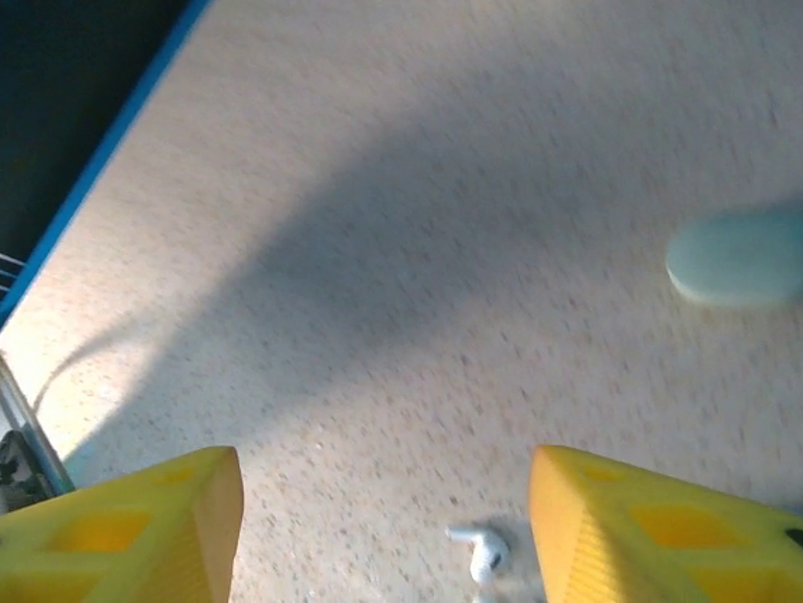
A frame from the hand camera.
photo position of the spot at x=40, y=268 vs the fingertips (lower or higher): higher
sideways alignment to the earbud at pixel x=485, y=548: right by 2 inches
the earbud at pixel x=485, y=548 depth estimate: 10 inches
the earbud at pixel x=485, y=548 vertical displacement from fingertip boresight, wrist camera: down by 6 inches
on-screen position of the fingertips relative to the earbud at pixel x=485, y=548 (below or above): above
